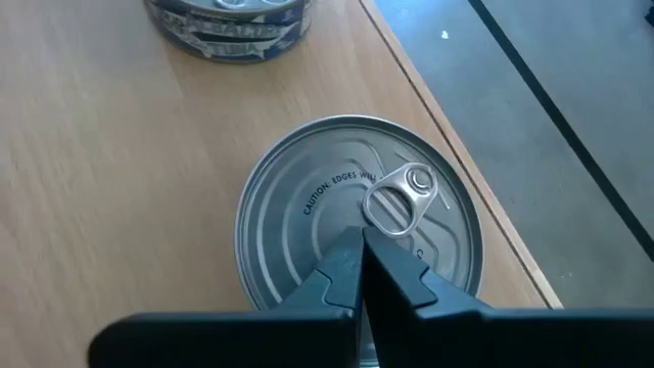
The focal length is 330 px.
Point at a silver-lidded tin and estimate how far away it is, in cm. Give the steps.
Position in the image: (237, 31)
Opposite edges: (160, 31), (305, 31)
Size in the image = 305 - 160 = 145 px
Physical size: about 6.4 cm
Distance from the camera = focal length * physical size / size in the image = 330 * 6.4 / 145 = 14.6 cm
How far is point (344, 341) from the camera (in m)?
0.036
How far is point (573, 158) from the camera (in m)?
1.256
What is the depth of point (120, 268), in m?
0.117
